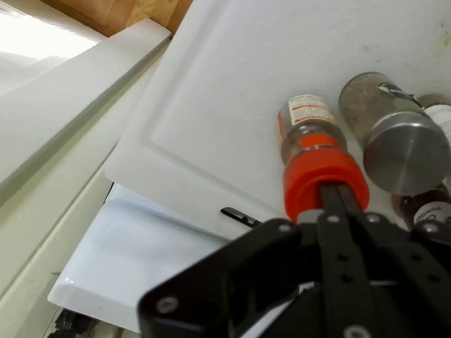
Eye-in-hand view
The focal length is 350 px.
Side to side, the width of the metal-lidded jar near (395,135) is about 0.037 meters.
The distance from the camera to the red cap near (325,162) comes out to 0.168 meters.
